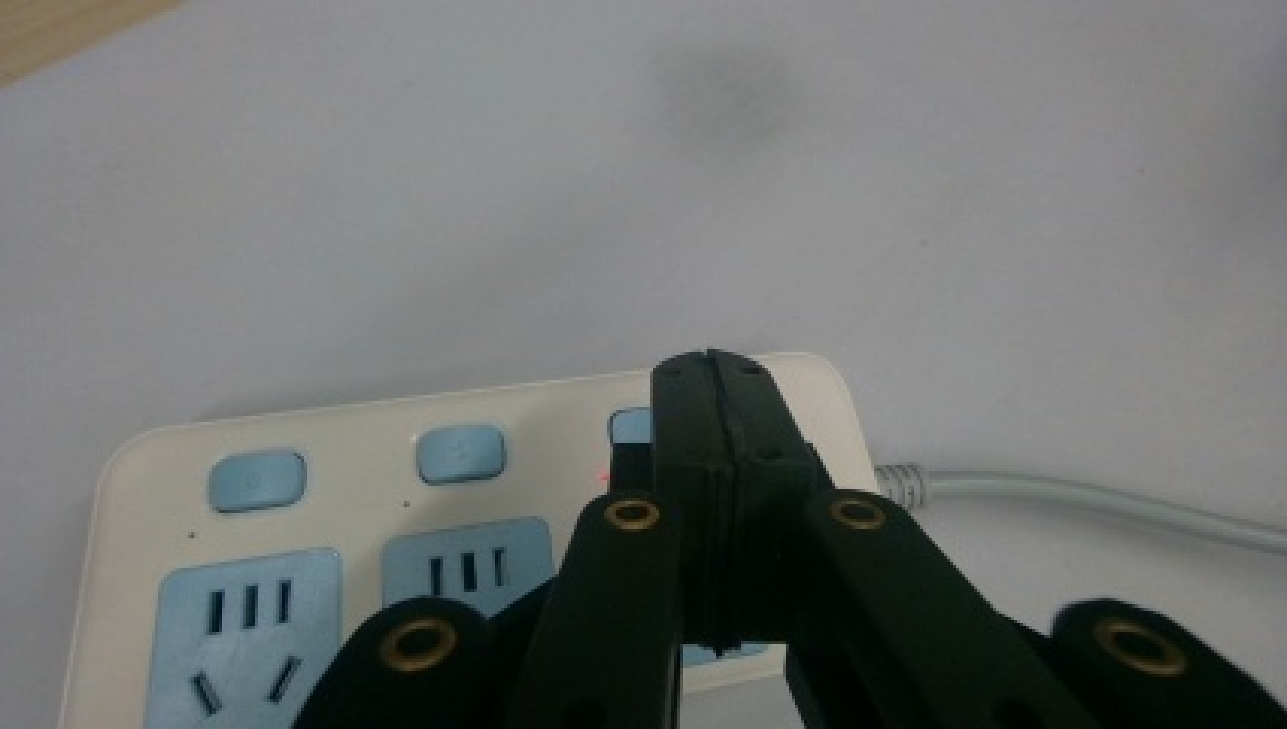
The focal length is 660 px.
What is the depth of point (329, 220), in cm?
20.1
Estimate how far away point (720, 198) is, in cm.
21.6
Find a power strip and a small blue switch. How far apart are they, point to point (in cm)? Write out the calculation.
Power strip: pixel (283, 520), depth ~ 13.5 cm
Small blue switch: pixel (256, 478), depth ~ 13.7 cm
Difference across the image ~ 1.1 cm
Depth difference = 13.7 - 13.5 = 0.2 cm
Distance = sqrt(difference across the image**2 + depth difference**2) = sqrt(1.1**2 + 0.2**2) = 1.1 cm
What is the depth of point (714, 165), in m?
0.221
